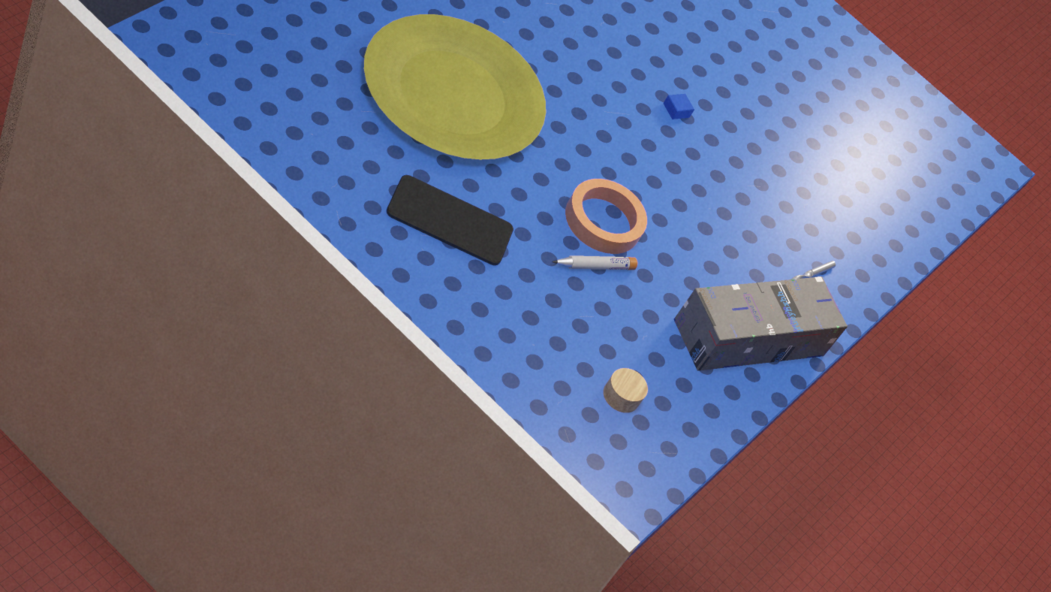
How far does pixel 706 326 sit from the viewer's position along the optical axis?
2.393m

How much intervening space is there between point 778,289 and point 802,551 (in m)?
0.870

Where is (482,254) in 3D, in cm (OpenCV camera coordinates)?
(-5.3, -5.1, 239.9)

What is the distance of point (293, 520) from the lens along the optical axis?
243.9 centimetres

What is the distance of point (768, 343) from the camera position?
242.5 cm

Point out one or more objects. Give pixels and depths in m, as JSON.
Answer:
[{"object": "plate", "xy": [455, 86], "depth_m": 2.564}]

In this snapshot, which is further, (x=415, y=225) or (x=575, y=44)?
(x=575, y=44)

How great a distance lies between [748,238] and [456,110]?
1.390ft

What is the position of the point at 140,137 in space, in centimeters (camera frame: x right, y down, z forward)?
(-44.7, -18.3, 226.4)

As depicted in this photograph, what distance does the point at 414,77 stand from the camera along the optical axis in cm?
254.8

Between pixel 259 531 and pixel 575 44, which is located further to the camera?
pixel 575 44

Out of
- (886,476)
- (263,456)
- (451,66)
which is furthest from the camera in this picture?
(886,476)

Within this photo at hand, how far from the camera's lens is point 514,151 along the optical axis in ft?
8.241

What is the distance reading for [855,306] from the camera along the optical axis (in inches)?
101.95

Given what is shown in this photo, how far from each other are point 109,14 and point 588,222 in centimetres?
64.6

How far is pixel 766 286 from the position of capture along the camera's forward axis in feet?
8.052

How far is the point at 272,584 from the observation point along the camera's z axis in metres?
2.542

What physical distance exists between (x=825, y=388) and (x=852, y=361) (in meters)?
0.096
